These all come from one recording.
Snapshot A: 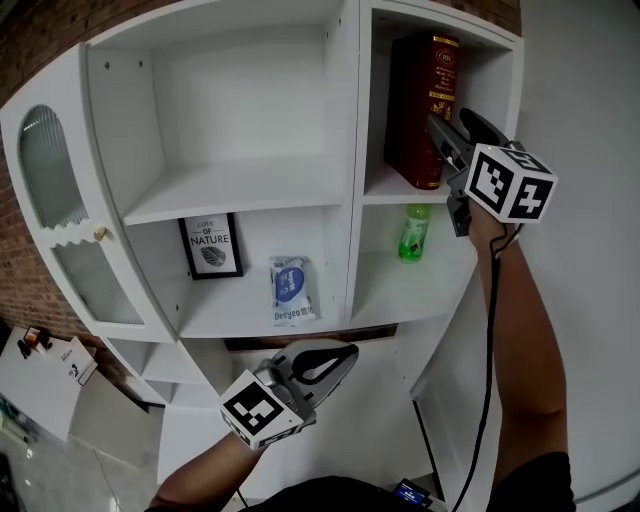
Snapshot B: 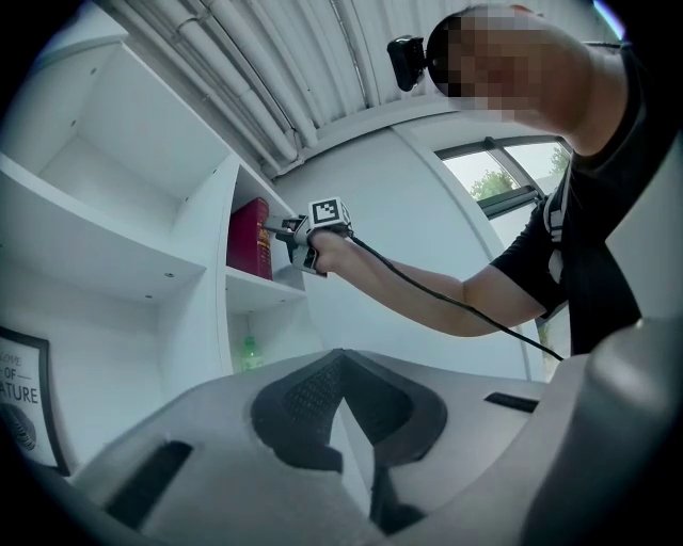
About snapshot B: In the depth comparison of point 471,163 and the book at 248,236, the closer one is the book at 248,236.
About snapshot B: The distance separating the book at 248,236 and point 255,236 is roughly 2.8 centimeters.
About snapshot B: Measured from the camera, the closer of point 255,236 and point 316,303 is point 255,236.
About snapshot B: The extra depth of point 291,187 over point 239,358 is 74.5 centimeters.
